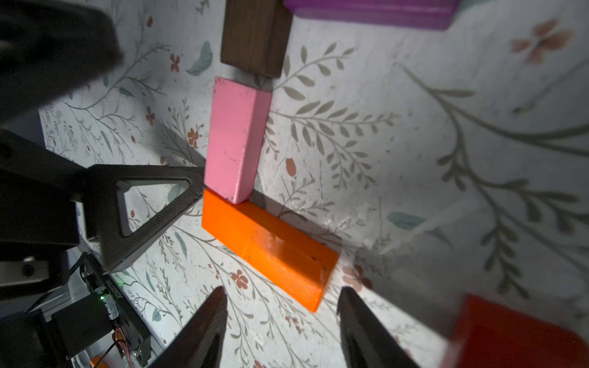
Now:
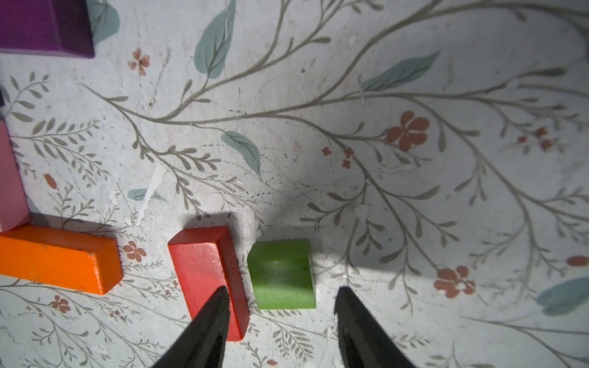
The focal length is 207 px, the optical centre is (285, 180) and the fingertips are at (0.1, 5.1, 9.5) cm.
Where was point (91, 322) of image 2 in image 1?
[262, 311]
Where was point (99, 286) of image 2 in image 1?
[314, 302]
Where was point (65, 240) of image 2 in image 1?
[290, 236]
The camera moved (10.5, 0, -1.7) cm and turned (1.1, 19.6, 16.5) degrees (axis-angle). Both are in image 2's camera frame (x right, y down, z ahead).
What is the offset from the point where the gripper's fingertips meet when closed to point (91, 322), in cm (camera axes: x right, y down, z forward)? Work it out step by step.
Same point in image 1: (262, 311)
Lens distortion: small
With the camera's turn undone = (262, 311) rotated by (-1.1, -19.6, -16.5) degrees = (229, 338)
Shift in x = 229 − 91 = 138 px
Pixels from centre = 229 − 285 = -56 px
Depth = (focal length × move right − pixels from centre × move ahead) / shift = (207 × 10.5 − (-56) × (-1.7)) / 138 = (2173.5 − 95.2) / 138 = 2078.3 / 138 = 15.1 cm
Right of the camera ≈ -14.2 cm
Down from the camera ≈ 9.8 cm
Offset = (right, down, depth) − fingertips = (-14.2, 9.8, 15.1) − (0.1, 5.1, 9.5) = (-14.3, 4.7, 5.6) cm
Would closing now pinch that exact spot? no
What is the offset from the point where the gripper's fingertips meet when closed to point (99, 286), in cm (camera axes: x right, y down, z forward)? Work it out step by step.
Same point in image 1: (314, 302)
Lens distortion: small
With the camera's turn undone = (314, 302) rotated by (-1.1, -19.6, -16.5) degrees = (278, 302)
Shift in x = 278 − 99 = 179 px
Pixels from centre = 278 − 285 = -7 px
Depth = (focal length × move right − pixels from centre × move ahead) / shift = (207 × 10.5 − (-7) × (-1.7)) / 179 = (2173.5 − 11.9) / 179 = 2161.6 / 179 = 12.1 cm
Right of the camera ≈ -10.9 cm
Down from the camera ≈ 5.8 cm
Offset = (right, down, depth) − fingertips = (-10.9, 5.8, 12.1) − (0.1, 5.1, 9.5) = (-11.0, 0.7, 2.6) cm
Would closing now pinch that exact spot? no
